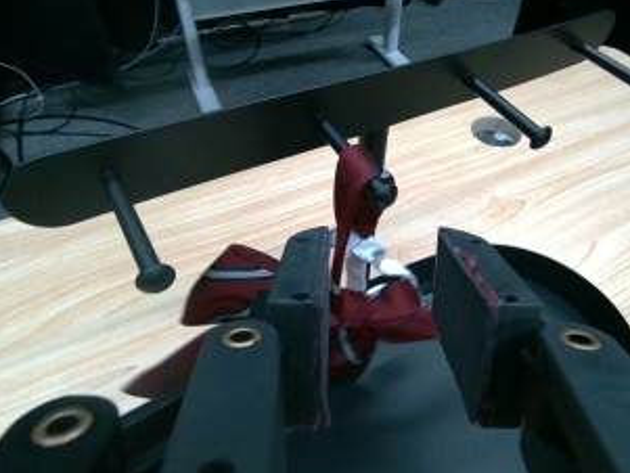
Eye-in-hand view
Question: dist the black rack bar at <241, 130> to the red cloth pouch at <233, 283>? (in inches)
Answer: 2.0 in

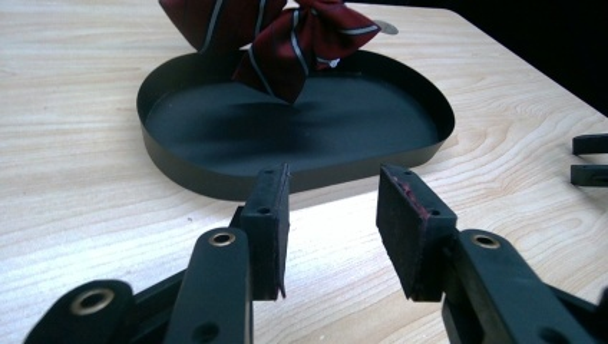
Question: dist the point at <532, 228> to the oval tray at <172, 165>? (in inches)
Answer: 12.1 in

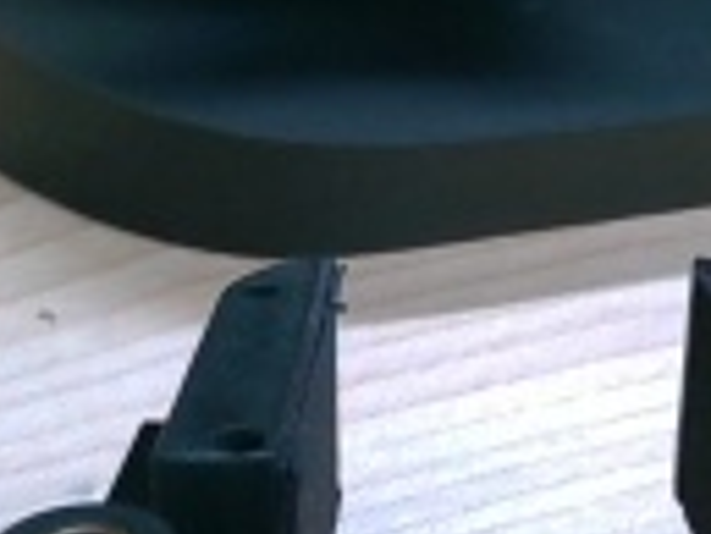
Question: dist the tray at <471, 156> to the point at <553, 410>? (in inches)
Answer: 1.8 in

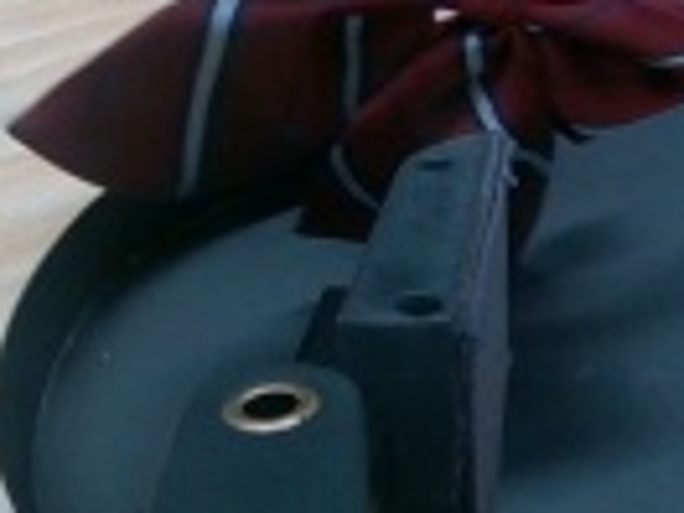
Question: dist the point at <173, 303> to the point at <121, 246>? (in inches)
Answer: 0.8 in

